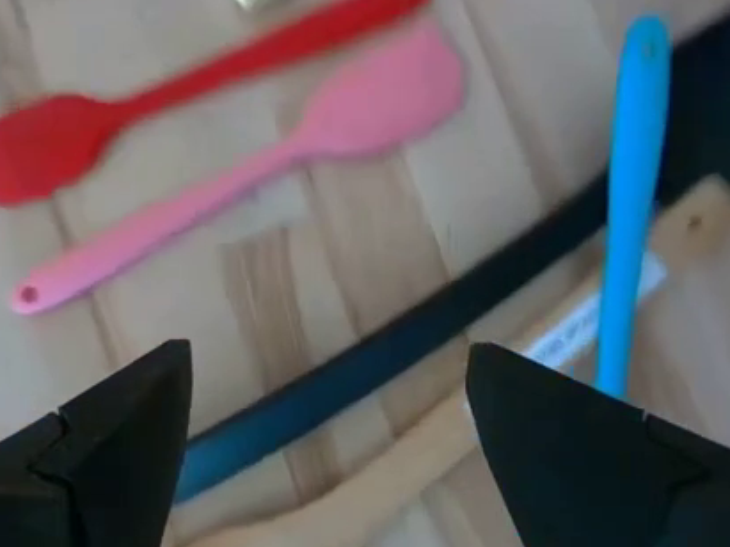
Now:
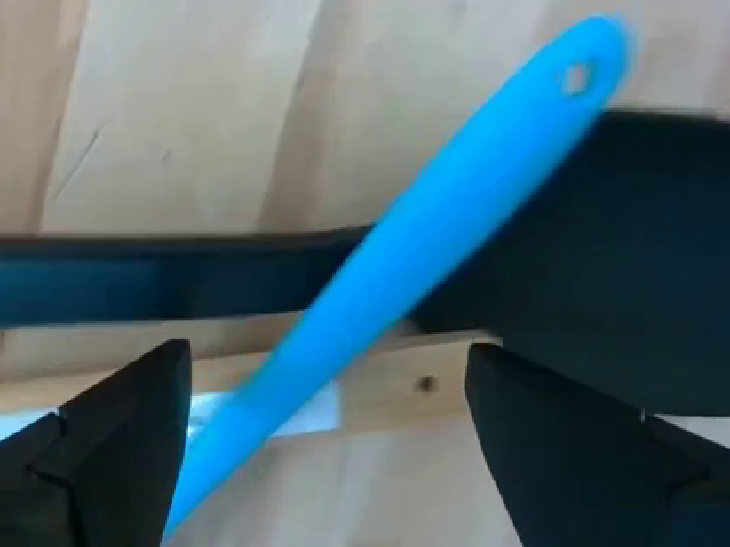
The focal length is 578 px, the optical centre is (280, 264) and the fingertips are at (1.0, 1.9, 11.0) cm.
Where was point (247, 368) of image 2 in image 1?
[604, 274]
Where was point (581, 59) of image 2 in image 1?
[647, 40]
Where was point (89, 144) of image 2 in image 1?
[449, 232]
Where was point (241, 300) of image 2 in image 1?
[566, 242]
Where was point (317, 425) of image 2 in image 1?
[655, 281]
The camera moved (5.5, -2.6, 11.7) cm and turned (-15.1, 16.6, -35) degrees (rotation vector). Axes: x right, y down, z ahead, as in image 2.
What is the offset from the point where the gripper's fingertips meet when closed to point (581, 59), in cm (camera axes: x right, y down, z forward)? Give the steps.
Match in image 1: (647, 40)
Lens distortion: too large to triangulate
Depth ≈ 9.1 cm
Right of the camera = (x - centre x) · depth / focal length = (581 - 280) · 9.1 / 578 = 4.7 cm
Down from the camera = (y - centre y) · depth / focal length = (59 - 264) · 9.1 / 578 = -3.2 cm
From the fingertips = (right, down, depth) - fingertips = (4.7, -3.2, 9.1) - (1.0, 1.9, 11.0) = (3.7, -5.1, -1.9) cm
Is that point where the fingertips would close? no
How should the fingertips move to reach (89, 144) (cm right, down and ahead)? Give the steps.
Match in image 1: (449, 232)
Lens distortion: small
With the camera's turn undone = (449, 232) rotated by (15.1, -16.6, 35) degrees = (322, 141)
Disparity in x = 322 - 89 = 233 px
Pixels from centre = 322 - 280 = 42 px
Depth = (focal length · move right - pixels from centre · move ahead) / disparity = (578 · 5.5 - 42 · 11.7) / 233 = (3179 - 491.4) / 233 = 2687.6 / 233 = 11.5 cm
Right of the camera = (x - centre x) · depth / focal length = (89 - 280) · 11.5 / 578 = -3.8 cm
Down from the camera = (y - centre y) · depth / focal length = (144 - 264) · 11.5 / 578 = -2.4 cm
From the fingertips = (right, down, depth) - fingertips = (-3.8, -2.4, 11.5) - (1.0, 1.9, 11.0) = (-4.8, -4.3, 0.5) cm
Is that point where the fingertips would close? no
